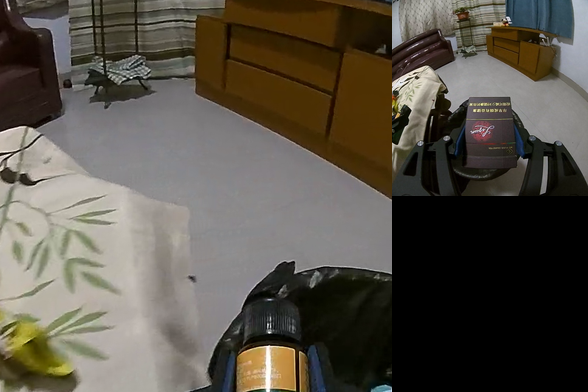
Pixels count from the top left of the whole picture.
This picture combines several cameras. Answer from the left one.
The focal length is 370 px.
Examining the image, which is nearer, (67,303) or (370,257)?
(67,303)

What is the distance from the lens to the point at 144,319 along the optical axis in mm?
173

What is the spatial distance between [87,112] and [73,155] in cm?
54.3

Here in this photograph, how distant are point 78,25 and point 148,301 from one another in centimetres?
253.9

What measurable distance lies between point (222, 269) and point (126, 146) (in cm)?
88.6

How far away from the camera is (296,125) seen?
156.6 centimetres

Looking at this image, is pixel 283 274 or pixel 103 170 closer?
pixel 283 274

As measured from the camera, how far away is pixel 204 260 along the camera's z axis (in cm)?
105.2

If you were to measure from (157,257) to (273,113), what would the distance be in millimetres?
1545

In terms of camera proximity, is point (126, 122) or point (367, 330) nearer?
point (367, 330)

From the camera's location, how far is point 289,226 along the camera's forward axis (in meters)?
1.153

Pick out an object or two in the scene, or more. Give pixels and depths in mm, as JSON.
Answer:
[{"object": "bed", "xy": [35, 248], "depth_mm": 217}]

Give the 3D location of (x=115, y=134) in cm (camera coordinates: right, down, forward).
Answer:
(-40.2, -31.1, 180.2)

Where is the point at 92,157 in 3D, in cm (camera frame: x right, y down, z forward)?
(-46.1, -18.3, 161.9)

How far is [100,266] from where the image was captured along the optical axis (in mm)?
200

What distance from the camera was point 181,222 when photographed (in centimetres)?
27.6

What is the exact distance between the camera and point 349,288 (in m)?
0.319

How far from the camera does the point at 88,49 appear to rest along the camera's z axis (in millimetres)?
2290
